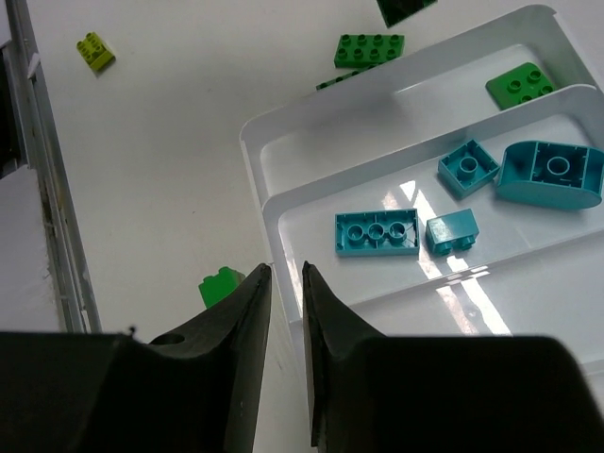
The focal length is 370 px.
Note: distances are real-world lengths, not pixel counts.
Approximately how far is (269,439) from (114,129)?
0.379 meters

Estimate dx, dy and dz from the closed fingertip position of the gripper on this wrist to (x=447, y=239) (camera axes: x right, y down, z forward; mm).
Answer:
(110, -11, 113)

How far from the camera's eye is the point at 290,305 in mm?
303

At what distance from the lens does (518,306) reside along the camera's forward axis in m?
0.266

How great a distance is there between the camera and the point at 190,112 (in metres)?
0.412

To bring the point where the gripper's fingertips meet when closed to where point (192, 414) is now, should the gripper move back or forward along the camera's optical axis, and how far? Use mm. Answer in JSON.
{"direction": "back", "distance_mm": 97}

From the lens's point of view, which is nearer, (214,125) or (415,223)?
(415,223)

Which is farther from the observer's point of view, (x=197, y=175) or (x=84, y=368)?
(x=197, y=175)

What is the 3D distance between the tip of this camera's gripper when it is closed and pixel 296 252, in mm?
176

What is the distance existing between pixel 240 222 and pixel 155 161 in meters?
0.134

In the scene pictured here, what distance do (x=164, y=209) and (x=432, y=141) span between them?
268 mm

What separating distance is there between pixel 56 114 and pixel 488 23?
0.507 metres

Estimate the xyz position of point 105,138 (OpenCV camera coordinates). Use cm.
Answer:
(-23.7, -11.3, 44.0)

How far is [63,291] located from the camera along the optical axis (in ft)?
1.303

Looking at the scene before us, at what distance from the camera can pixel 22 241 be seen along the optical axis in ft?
1.395

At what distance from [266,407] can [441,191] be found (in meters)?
0.228

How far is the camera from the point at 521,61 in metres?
0.316

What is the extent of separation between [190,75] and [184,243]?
0.672 ft

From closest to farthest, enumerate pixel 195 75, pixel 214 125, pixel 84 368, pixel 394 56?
pixel 84 368 → pixel 394 56 → pixel 214 125 → pixel 195 75

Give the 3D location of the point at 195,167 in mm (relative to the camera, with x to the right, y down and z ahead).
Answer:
(-112, -68, 388)

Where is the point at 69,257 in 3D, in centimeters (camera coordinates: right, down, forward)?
(-26.1, 2.8, 41.0)

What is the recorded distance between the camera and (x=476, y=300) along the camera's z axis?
0.275 meters

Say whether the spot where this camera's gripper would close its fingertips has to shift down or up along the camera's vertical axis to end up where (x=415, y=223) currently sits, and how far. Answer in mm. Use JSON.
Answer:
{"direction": "up", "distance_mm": 23}

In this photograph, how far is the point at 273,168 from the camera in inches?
14.05

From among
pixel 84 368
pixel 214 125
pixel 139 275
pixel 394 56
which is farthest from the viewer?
pixel 214 125

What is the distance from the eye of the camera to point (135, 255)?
1.244 feet

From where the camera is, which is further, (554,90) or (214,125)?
(214,125)
